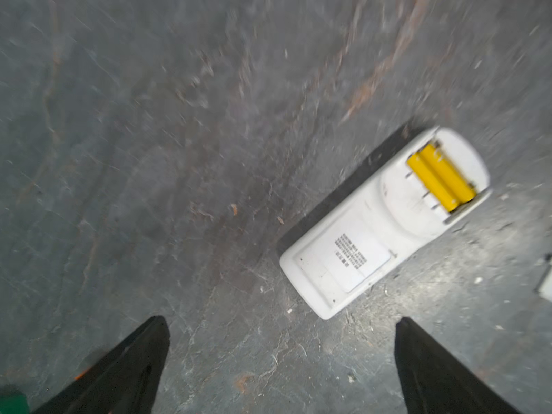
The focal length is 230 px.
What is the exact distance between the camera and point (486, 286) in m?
0.17

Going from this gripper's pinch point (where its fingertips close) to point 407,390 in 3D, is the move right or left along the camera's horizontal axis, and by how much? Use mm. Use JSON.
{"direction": "right", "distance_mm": 48}

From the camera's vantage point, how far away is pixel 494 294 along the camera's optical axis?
16.5 centimetres

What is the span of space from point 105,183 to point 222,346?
173 mm

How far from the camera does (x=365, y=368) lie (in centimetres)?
18.6

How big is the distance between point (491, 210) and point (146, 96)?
28.2 centimetres

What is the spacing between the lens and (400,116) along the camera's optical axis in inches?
6.55

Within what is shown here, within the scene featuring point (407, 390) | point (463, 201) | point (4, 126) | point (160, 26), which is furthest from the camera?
point (4, 126)

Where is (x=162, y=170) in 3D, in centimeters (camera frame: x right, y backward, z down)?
(-9.9, -20.1, -3.0)

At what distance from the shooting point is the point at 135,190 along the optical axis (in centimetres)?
20.7

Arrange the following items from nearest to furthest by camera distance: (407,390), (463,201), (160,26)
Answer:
(407,390), (463,201), (160,26)

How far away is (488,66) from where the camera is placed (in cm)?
15.4

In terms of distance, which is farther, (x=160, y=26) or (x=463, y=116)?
(x=160, y=26)

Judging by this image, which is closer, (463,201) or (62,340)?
(463,201)

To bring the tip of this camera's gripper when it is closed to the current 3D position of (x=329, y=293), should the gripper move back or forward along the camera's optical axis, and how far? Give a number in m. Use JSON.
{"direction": "forward", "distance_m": 0.073}

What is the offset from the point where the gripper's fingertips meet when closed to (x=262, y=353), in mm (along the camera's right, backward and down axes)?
(-12, -104, 67)

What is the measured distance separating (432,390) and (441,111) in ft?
0.53

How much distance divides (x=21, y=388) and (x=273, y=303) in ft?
0.94

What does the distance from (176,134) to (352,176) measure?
14.9 cm

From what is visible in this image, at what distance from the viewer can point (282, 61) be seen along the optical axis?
0.18 m

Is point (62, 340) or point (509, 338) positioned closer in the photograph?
point (509, 338)

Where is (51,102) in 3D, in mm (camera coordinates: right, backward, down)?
(-208, -215, -91)

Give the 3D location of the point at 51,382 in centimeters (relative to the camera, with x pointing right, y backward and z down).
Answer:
(-22.6, -24.1, 16.5)

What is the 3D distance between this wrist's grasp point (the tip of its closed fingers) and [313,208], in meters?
0.10

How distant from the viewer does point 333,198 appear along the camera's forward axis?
0.18 metres

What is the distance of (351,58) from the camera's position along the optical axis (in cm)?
16.8

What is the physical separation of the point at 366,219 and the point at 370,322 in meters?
0.08
